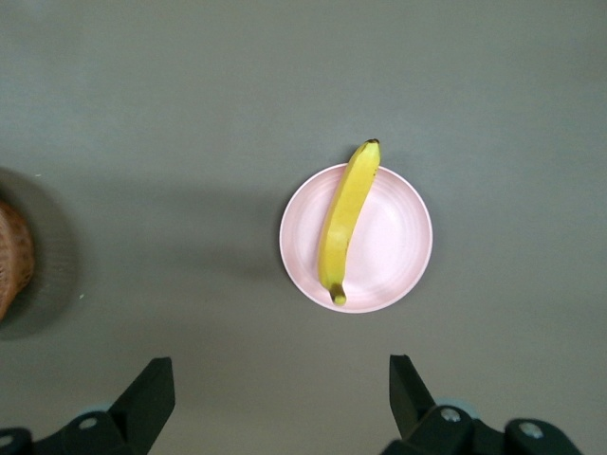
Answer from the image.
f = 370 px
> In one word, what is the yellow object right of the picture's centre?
Banana
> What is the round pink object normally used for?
Serving food
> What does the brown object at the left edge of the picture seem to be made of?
Woven wicker or similar
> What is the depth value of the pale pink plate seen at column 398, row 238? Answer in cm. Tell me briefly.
It's 49 cm away.
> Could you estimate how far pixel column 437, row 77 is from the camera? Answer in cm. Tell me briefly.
Looks like 47 cm.
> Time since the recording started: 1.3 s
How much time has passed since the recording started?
1.3 seconds have passed since the recording started.
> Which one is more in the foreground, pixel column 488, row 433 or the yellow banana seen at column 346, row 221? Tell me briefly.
That would be pixel column 488, row 433.
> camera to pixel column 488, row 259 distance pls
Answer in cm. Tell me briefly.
50 cm, roughly.
